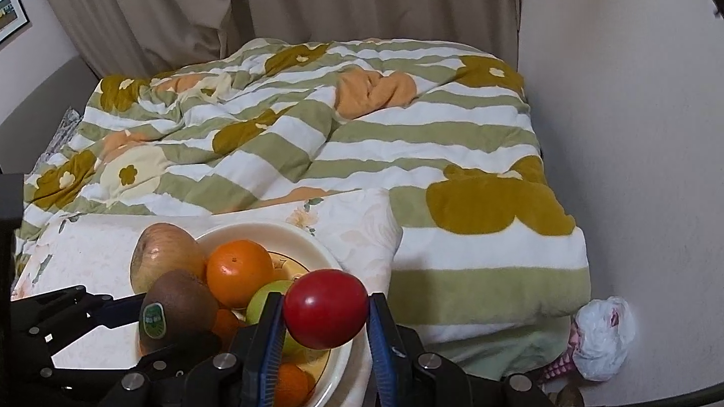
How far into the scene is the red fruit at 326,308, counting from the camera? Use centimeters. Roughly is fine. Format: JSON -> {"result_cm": 10}
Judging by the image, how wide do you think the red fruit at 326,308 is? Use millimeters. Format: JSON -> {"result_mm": 31}
